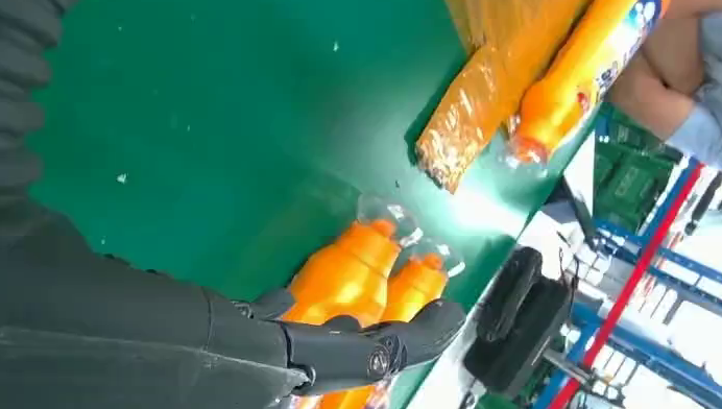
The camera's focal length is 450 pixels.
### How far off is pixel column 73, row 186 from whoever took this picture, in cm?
Depth: 22.7 cm.

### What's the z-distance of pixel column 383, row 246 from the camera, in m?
Depth: 0.377 m.

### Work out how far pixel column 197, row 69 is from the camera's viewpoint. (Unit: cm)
That's 24.8 cm.

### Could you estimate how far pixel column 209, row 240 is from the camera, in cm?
Roughly 31.0 cm from the viewpoint.

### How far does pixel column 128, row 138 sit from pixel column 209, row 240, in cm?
9.6 cm

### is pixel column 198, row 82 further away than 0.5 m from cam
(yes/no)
no

